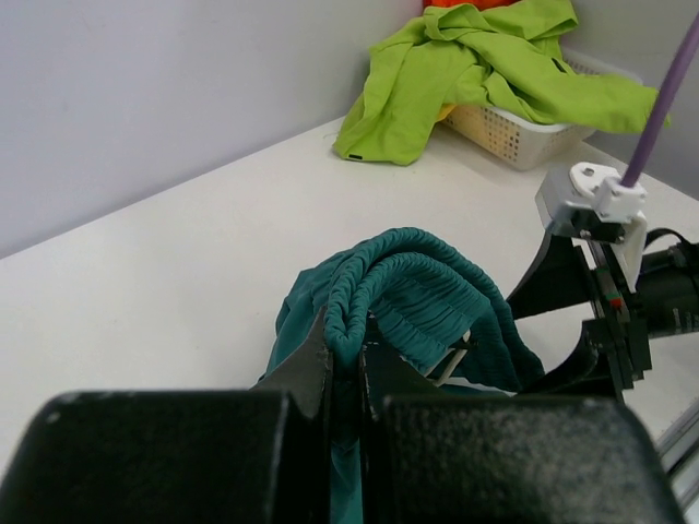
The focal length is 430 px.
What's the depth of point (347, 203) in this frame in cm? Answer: 67.3 cm
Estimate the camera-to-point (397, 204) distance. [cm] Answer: 66.6 cm
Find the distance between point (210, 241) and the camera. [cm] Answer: 63.7 cm
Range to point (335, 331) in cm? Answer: 11.6 cm
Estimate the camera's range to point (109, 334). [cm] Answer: 54.0 cm
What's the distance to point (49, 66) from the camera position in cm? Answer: 53.8 cm
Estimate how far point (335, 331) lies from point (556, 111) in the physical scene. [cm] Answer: 60.8 cm
